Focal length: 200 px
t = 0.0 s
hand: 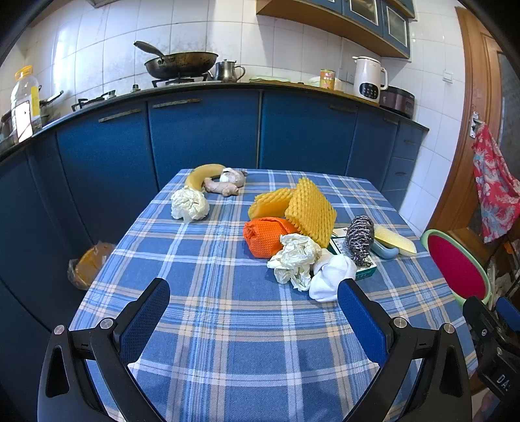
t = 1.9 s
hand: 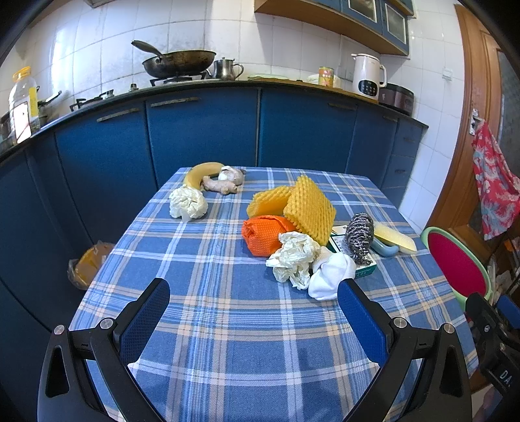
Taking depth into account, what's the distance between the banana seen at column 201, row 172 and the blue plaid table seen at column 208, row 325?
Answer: About 13.4in
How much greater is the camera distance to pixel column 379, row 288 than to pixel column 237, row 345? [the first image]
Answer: About 2.2in
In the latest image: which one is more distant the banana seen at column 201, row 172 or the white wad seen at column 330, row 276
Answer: The banana
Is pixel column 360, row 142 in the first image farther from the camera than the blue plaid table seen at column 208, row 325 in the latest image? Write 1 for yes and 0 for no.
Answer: 1
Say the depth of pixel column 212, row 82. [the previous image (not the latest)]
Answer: About 20.6in
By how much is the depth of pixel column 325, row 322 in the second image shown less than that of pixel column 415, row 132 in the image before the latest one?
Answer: 28.4in
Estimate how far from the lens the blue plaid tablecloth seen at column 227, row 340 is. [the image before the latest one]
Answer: About 6.7in
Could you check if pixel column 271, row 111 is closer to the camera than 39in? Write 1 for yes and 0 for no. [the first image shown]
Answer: 1
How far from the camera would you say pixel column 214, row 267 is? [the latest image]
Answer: About 9.8in
